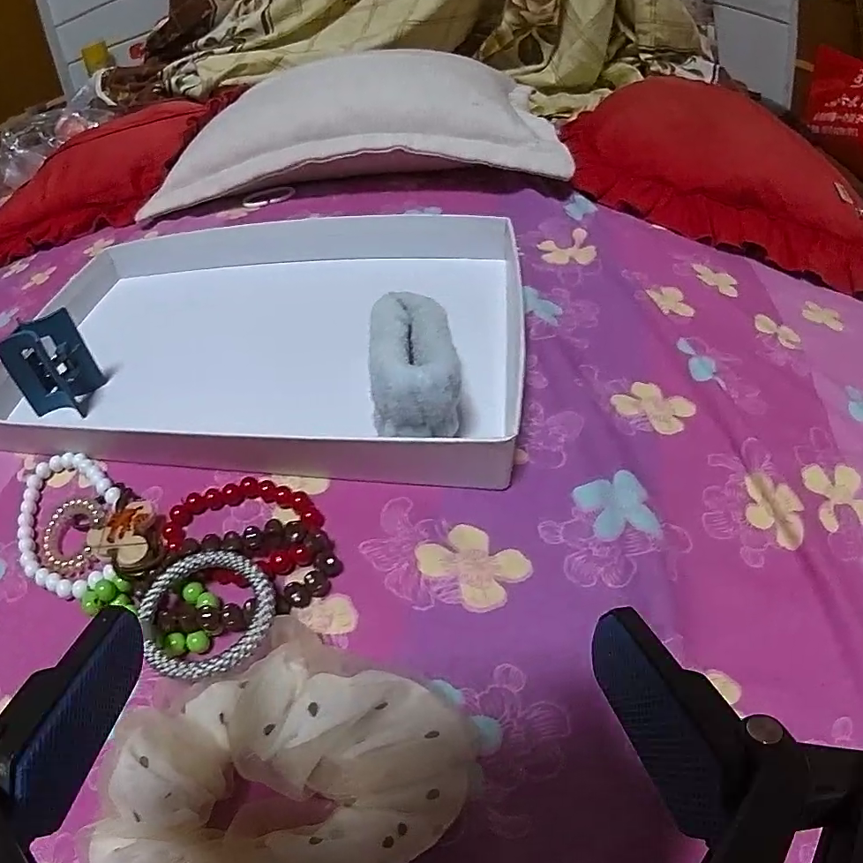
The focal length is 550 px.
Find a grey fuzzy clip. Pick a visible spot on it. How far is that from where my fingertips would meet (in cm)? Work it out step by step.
Where the fingertips would meet: at (364, 609), depth ≈ 12.9 cm
Grey fuzzy clip: at (415, 368), depth ≈ 22.1 cm
Forward = object depth − fingertip depth = 22.1 − 12.9 = 9.2 cm
Right of the fingertips ≈ 2.2 cm
Down from the fingertips ≈ -7.4 cm
Distance = √(forward² + right² + down²) = √(9.2² + 2.2² + (-7.4)²) = 12.0 cm
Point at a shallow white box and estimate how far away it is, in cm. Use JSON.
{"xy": [267, 452], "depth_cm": 24.4}
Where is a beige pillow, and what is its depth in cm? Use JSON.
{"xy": [356, 125], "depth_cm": 43.2}
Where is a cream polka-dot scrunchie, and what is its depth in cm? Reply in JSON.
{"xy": [281, 787], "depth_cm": 14.2}
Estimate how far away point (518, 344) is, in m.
0.252
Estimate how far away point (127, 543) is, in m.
0.222
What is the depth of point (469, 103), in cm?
41.5
